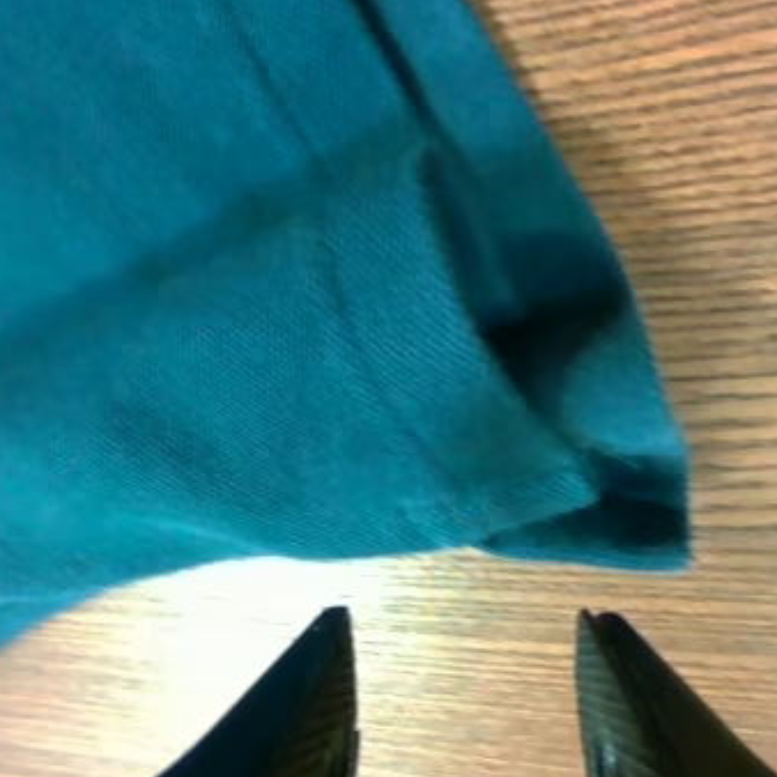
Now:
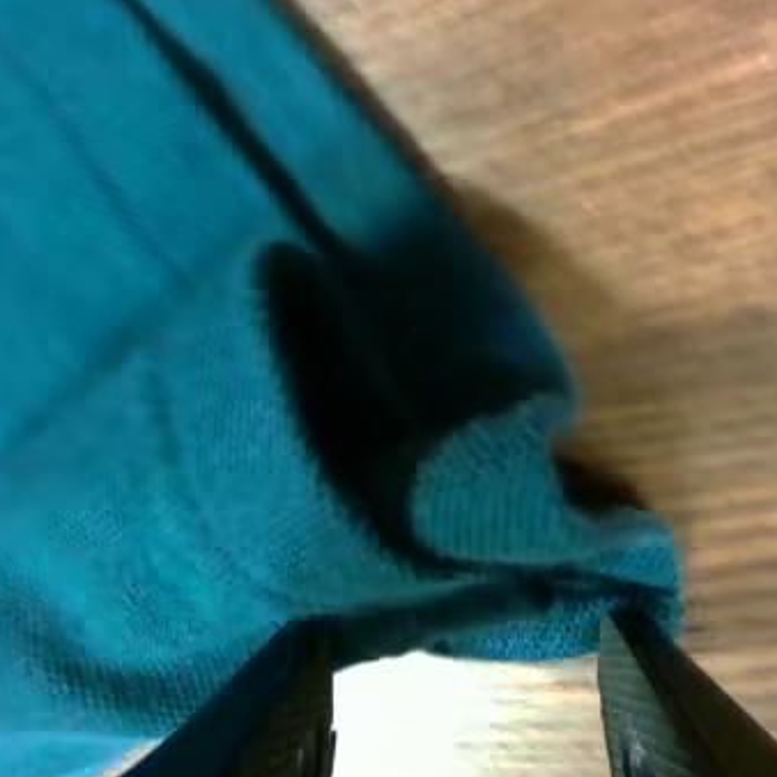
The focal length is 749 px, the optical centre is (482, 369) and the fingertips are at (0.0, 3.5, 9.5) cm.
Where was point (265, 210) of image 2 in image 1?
[393, 98]
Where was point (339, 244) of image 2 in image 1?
[451, 139]
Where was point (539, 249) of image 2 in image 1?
[600, 155]
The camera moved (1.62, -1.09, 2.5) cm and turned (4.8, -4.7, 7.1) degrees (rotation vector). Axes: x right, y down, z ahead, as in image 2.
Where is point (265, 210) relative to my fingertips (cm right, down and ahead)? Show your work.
In image 1: (393, 98)
Lens distortion: small
Without the rotation = (393, 98) rotated by (-4.8, 4.7, -7.1) degrees = (428, 178)
Parallax in x = 428 - 265 = 163 px
Pixels from centre = 428 - 482 = -54 px
Depth = (focal length * move right - pixels from centre * move ahead) / parallax = (749 * 1.62 - (-54) * 2.5) / 163 = (1213.38 - (-135)) / 163 = 1348.38 / 163 = 8.3 cm
Right of the camera = (x - centre x) * depth / focal length = (265 - 482) * 8.3 / 749 = -2.4 cm
Down from the camera = (y - centre y) * depth / focal length = (210 - 369) * 8.3 / 749 = -1.8 cm
From the fingertips = (right, down, depth) - fingertips = (-2.4, -1.8, 8.3) - (0.0, 3.5, 9.5) = (-2.4, -5.3, -1.2) cm
Would closing now pinch that exact spot? no
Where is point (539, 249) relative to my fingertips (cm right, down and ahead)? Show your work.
In image 1: (600, 155)
Lens distortion: small
Without the rotation = (600, 155) rotated by (-4.8, 4.7, -7.1) degrees = (637, 202)
Parallax in x = 637 - 539 = 98 px
Pixels from centre = 637 - 482 = 155 px
Depth = (focal length * move right - pixels from centre * move ahead) / parallax = (749 * 1.62 - 155 * 2.5) / 98 = (1213.38 - 387.5) / 98 = 825.88 / 98 = 8.4 cm
Right of the camera = (x - centre x) * depth / focal length = (539 - 482) * 8.4 / 749 = 0.6 cm
Down from the camera = (y - centre y) * depth / focal length = (249 - 369) * 8.4 / 749 = -1.3 cm
From the fingertips = (right, down, depth) - fingertips = (0.6, -1.3, 8.4) - (0.0, 3.5, 9.5) = (0.6, -4.8, -1.1) cm
Would closing now pinch that exact spot? no
